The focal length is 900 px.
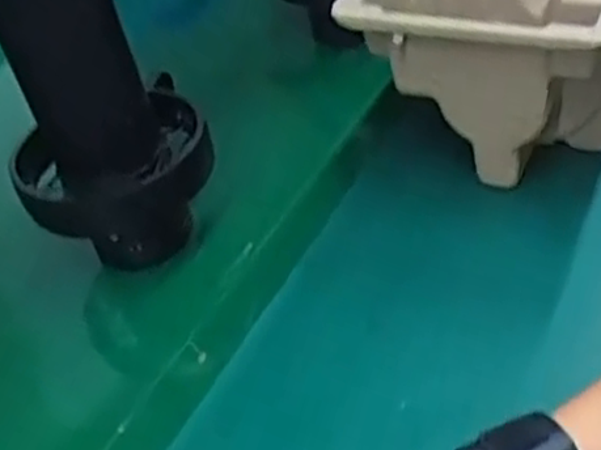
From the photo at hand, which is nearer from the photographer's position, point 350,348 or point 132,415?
point 350,348

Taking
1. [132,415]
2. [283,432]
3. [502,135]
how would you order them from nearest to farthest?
[502,135] → [283,432] → [132,415]

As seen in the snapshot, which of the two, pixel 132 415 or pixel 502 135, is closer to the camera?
pixel 502 135

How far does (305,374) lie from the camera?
49.9cm

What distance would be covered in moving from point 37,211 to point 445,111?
0.210 meters

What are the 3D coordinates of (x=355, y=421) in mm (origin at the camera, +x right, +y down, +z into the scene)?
(31, 108, 498)

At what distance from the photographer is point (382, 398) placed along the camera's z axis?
0.495m

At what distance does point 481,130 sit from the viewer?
17.97 inches

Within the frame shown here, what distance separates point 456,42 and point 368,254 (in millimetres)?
128

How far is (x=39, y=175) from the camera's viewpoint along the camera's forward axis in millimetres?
485

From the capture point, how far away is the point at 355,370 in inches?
19.51

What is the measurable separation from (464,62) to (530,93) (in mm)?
37

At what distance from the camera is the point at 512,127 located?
17.65 inches

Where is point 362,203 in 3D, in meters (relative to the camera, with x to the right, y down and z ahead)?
(0.034, -0.012, 0.485)

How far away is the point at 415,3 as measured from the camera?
1.517 ft

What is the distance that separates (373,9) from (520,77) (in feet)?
0.260

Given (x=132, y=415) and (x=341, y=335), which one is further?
(x=132, y=415)

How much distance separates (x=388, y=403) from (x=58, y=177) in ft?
0.690

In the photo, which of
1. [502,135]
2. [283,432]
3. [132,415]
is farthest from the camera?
[132,415]

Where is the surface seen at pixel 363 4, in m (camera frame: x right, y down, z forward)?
(0.031, -0.109, 0.438)

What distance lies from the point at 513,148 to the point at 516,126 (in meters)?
0.016

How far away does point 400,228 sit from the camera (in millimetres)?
482

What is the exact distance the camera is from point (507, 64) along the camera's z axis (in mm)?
415
